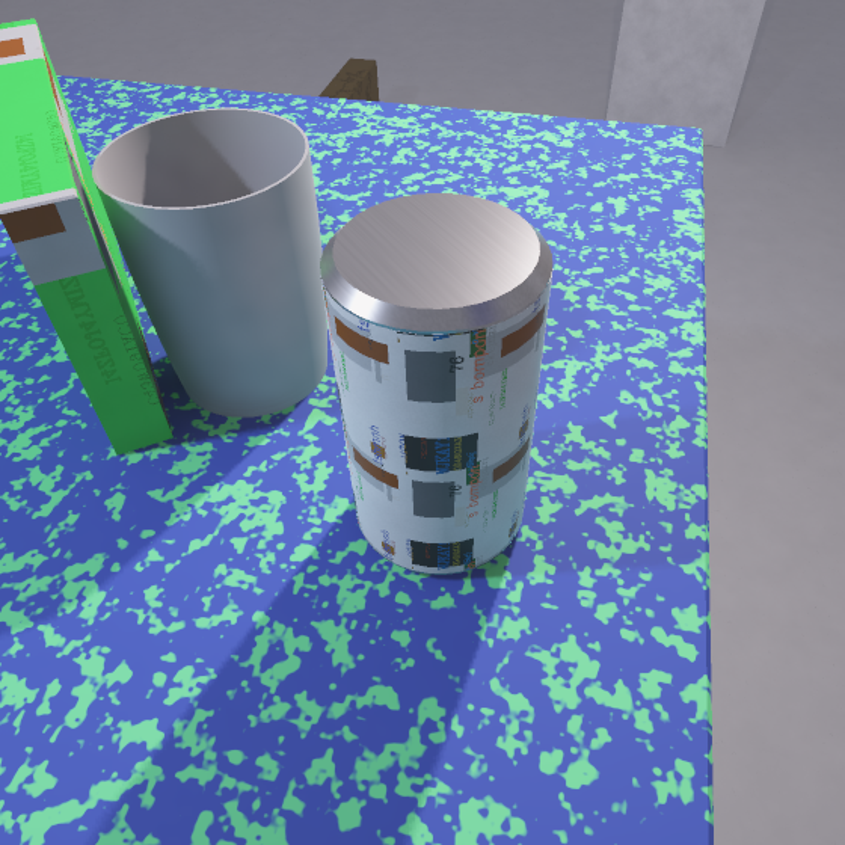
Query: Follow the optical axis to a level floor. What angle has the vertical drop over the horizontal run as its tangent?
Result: 46 deg.
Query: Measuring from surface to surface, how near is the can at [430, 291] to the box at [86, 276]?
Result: 9.0 cm.
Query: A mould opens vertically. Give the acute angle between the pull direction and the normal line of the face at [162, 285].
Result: 88 deg.
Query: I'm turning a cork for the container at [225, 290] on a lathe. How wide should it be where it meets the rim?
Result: 7.8 cm.
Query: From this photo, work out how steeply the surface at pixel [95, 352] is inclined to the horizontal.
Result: 90 deg.
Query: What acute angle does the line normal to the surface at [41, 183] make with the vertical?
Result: 0 deg.
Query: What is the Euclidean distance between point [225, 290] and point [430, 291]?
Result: 11.6 cm.
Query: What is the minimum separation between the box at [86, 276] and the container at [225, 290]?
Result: 0.5 cm.
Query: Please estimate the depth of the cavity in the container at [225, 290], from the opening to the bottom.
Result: 10.5 cm.
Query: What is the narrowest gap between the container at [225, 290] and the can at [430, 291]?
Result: 5.1 cm.
